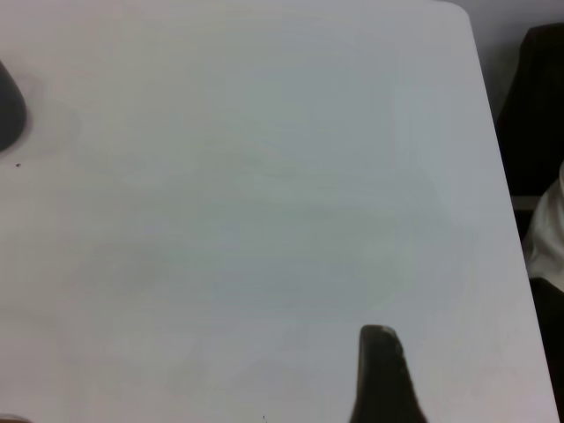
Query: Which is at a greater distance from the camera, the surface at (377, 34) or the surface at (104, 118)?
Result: The surface at (377, 34).
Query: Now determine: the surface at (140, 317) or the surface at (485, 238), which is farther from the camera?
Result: The surface at (485, 238).
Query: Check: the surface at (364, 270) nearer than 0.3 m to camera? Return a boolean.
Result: False
